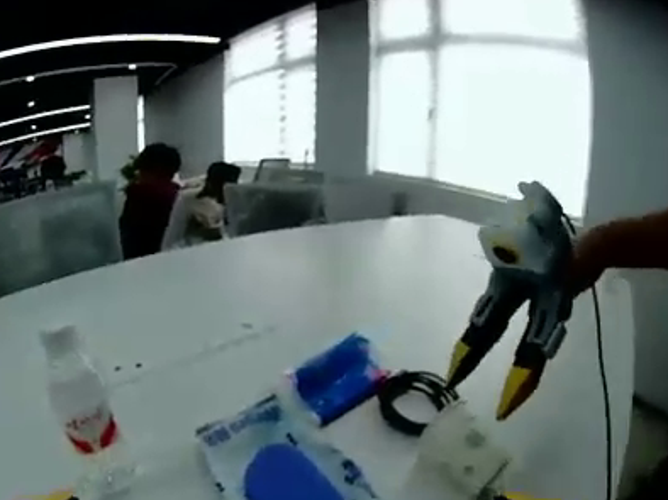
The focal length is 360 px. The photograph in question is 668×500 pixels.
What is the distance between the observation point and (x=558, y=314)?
0.28 m

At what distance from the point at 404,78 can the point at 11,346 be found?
3.00 metres

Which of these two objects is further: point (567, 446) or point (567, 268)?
point (567, 446)

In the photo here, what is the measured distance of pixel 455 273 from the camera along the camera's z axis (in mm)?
905

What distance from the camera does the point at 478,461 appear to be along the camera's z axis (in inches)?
11.43

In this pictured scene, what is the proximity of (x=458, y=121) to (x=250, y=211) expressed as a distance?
168.9cm

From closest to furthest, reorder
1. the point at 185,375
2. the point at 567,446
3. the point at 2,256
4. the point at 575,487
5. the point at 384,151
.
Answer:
1. the point at 575,487
2. the point at 567,446
3. the point at 185,375
4. the point at 2,256
5. the point at 384,151

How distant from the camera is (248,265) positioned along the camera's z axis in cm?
89.9

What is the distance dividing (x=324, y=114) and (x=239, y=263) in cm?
285.3

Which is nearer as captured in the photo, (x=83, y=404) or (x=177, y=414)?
(x=83, y=404)

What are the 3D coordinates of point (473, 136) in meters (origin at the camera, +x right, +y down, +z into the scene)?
(0.993, -0.852, 2.370)

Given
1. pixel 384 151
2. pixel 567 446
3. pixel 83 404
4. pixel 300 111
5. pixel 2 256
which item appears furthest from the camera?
pixel 300 111

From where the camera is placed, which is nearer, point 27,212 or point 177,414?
point 177,414

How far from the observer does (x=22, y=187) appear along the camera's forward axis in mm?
3621

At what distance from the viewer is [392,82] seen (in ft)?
9.22

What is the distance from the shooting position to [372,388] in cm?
43.2

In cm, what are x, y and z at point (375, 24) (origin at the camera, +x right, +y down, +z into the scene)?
(40.5, -206.0, 277.3)

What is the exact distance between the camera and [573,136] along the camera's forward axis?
69.74 inches

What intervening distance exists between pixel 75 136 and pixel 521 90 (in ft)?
20.68

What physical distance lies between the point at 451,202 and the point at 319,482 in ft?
8.25

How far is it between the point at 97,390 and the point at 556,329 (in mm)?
391

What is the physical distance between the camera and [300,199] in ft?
5.66

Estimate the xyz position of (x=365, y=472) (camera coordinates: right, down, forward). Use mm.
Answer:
(35, 217, 308)
